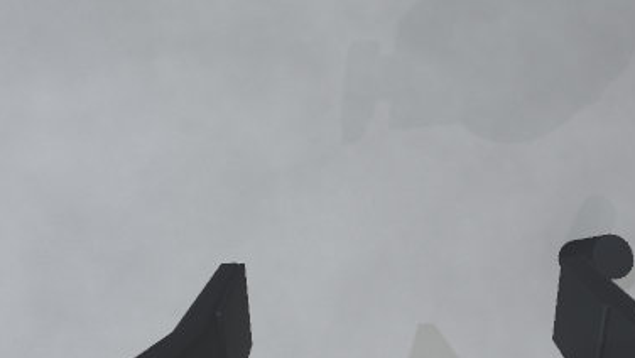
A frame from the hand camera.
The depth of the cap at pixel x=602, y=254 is 19.2 centimeters.
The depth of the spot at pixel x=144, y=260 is 20.9 centimeters.
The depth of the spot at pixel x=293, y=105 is 22.7 centimeters.
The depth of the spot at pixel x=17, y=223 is 20.9 centimeters.
